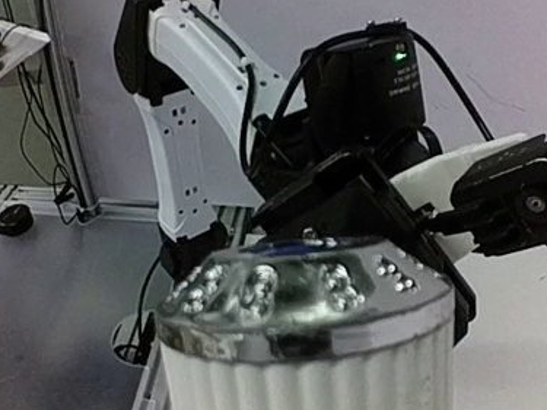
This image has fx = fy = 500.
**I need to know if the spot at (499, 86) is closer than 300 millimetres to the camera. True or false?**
false

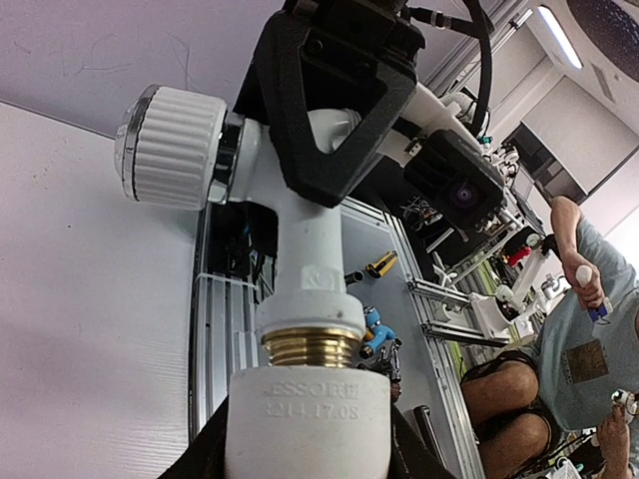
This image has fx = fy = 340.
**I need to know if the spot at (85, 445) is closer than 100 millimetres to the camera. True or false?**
false

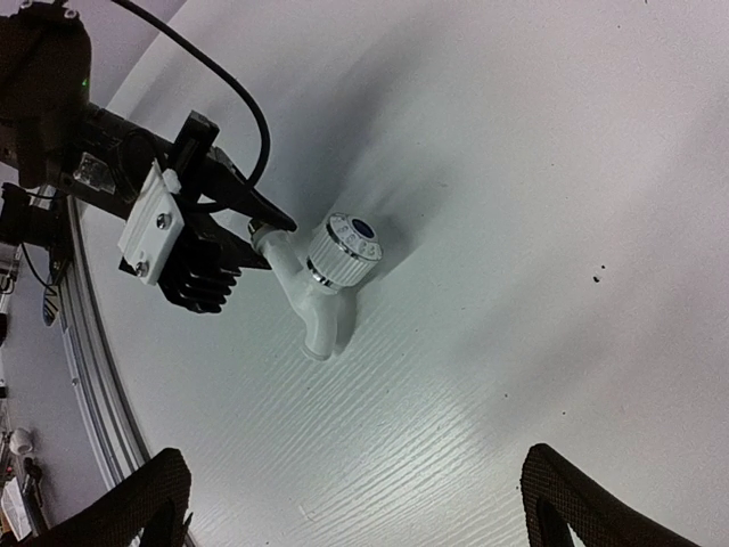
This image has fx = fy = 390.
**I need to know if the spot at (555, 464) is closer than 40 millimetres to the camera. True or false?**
false

